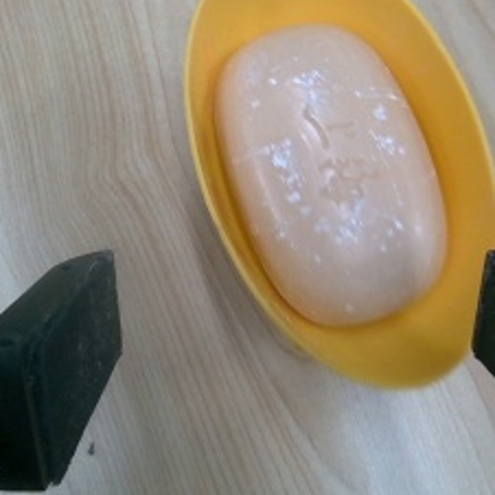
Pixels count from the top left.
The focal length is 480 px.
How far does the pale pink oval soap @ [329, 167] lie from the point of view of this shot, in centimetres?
12.7
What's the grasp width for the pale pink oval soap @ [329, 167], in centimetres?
5.4
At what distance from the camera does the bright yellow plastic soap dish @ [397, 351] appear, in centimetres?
12.8
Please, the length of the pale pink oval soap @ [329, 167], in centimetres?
8.5
